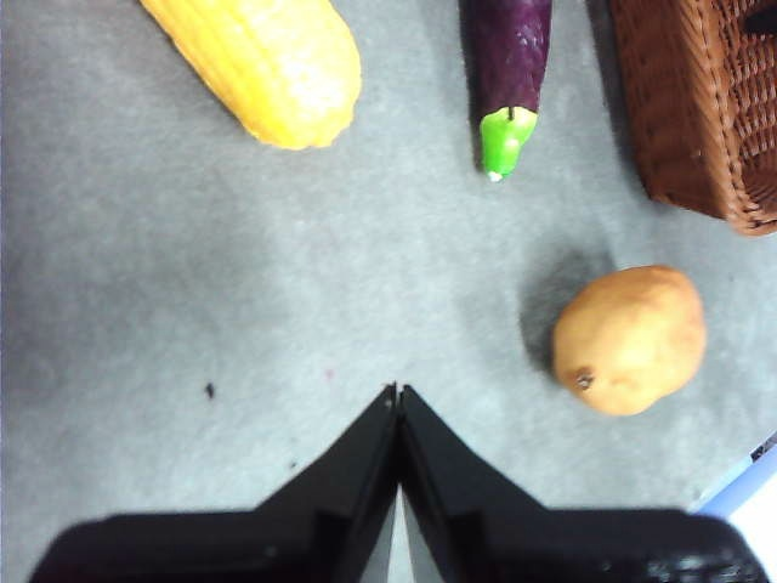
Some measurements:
To bring the fingertips to the basket at x=699, y=78, the gripper must move 160 mm to the right, 75 mm up and 199 mm forward.
The distance separating the eggplant at x=505, y=30 from the fingertips is 185 mm.
I need to move sideways to line up with the yellow corn cob at x=279, y=60, and the move is 34 mm to the left.
Ignoring sideways offset, the yellow corn cob at x=279, y=60 is ahead of the fingertips along the gripper's axis by 59 mm.
Per the wrist feed, pointing the jaws at the yellow corn cob at x=279, y=60 needs a move up.
